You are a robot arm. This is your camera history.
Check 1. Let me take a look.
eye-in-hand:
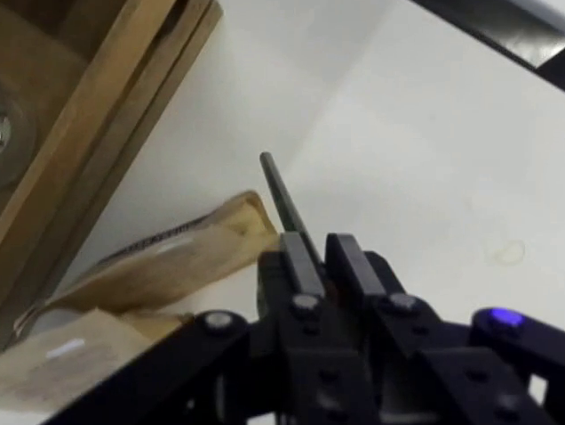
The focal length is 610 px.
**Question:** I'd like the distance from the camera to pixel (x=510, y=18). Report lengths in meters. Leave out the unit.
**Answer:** 0.504

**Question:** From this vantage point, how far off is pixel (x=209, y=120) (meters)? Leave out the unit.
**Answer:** 0.501

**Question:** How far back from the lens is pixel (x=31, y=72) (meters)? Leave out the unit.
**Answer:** 0.510

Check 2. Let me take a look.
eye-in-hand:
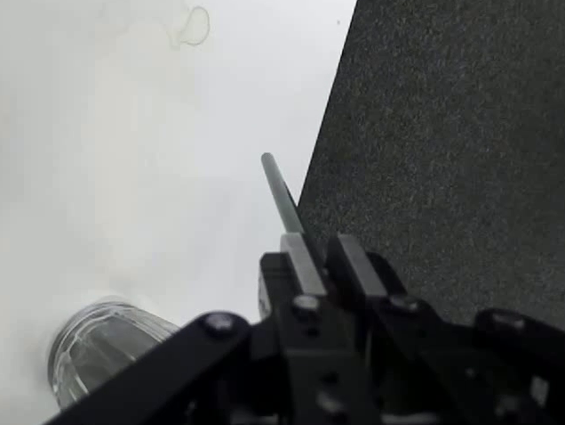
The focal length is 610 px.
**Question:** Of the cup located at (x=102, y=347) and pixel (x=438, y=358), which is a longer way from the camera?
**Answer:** cup located at (x=102, y=347)

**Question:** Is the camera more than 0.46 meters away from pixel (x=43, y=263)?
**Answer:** no

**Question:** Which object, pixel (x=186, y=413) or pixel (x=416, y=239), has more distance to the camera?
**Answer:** pixel (x=416, y=239)

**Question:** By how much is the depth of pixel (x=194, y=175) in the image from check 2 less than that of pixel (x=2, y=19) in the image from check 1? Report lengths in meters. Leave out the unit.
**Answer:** 0.175

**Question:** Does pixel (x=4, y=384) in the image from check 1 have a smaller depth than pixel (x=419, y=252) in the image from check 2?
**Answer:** yes

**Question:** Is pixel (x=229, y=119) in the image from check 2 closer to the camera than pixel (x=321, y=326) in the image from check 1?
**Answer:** no

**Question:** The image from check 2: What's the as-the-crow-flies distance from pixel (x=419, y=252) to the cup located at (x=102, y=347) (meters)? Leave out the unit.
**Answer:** 1.404

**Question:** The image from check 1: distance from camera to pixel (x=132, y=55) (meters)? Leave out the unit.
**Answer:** 0.389

